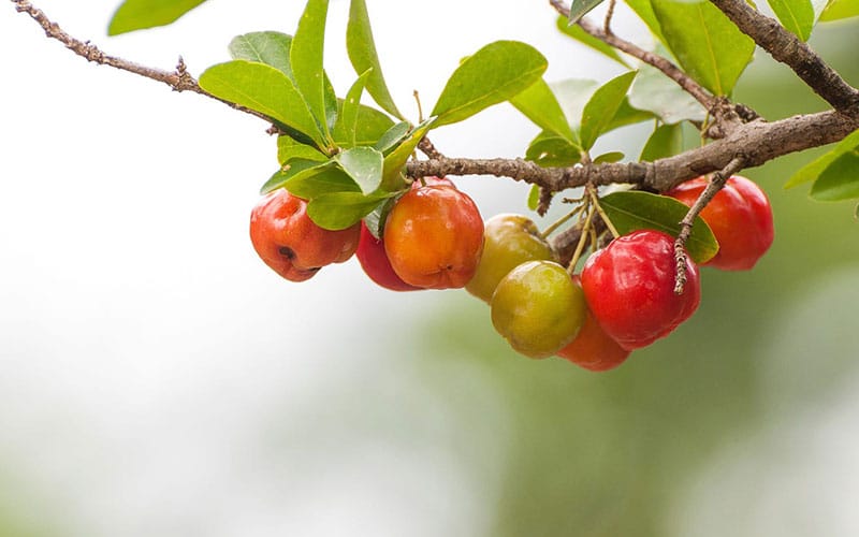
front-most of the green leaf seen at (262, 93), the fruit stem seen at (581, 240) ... the green leaf
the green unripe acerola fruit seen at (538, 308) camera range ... 30.3 cm
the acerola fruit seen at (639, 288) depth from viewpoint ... 29.6 cm
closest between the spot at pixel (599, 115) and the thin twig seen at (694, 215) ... the thin twig seen at (694, 215)
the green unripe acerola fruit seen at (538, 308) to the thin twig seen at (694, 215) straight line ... 3.7 cm
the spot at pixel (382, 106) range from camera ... 30.9 cm
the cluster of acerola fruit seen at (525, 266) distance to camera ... 31.5 cm
